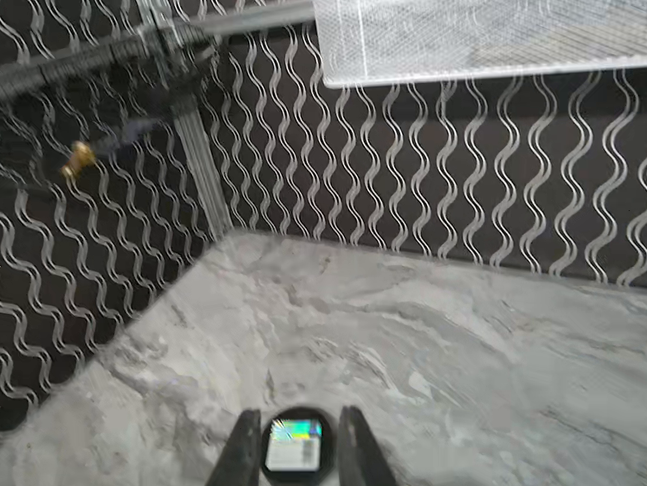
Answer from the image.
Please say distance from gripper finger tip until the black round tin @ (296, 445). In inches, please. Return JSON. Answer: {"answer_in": 15}
